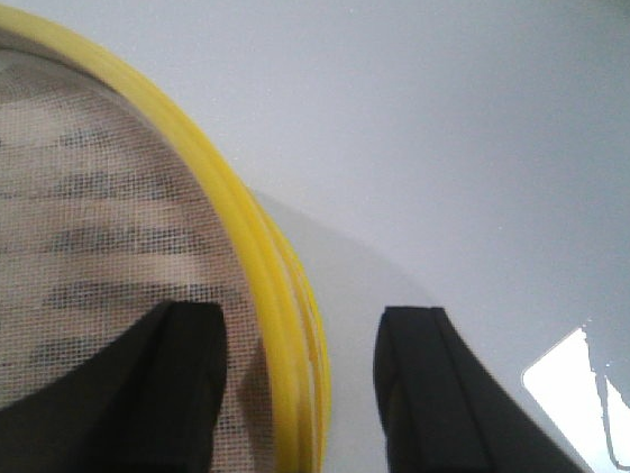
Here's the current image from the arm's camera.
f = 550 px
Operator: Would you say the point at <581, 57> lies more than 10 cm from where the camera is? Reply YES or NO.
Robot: YES
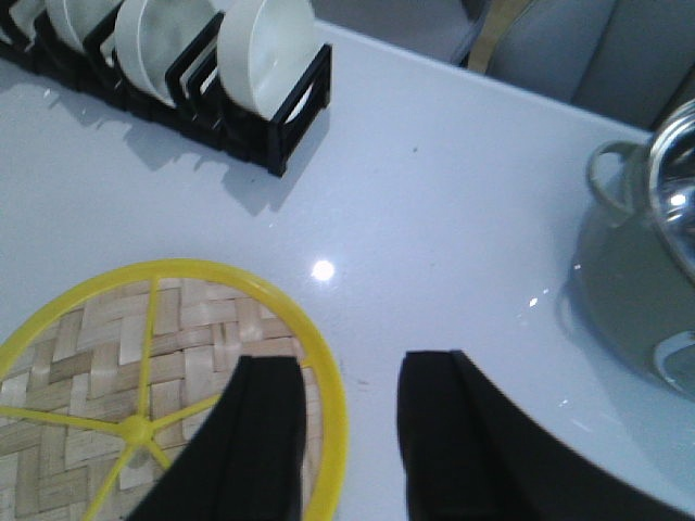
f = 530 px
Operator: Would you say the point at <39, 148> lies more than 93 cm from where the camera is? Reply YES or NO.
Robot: NO
